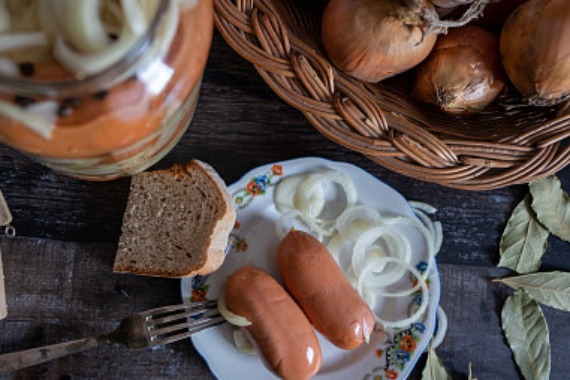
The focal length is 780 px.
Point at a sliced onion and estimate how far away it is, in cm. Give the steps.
Pixel: (364, 238)
Edge pixels: (283, 178), (427, 286)
Size in the image = √((427 - 283)² + (286 - 178)²) = 180 px
Actual size ≈ 12.0 cm
Depth = focal length · actual size / size in the image = 780 · 12.0 / 180 = 52.0 cm
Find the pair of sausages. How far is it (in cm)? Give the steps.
Pixel: (299, 307)
Edge pixels: (255, 267), (344, 349)
Size in the image = √((344 - 255)² + (349 - 267)²) = 121 px
Actual size ≈ 7.7 cm
Depth = focal length · actual size / size in the image = 780 · 7.7 / 121 = 49.6 cm
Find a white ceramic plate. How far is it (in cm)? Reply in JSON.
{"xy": [337, 365], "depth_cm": 53.1}
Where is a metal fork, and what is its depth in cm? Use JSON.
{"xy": [124, 334], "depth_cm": 50.9}
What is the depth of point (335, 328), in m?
0.49
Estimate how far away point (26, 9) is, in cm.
33.5
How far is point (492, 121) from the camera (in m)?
0.49
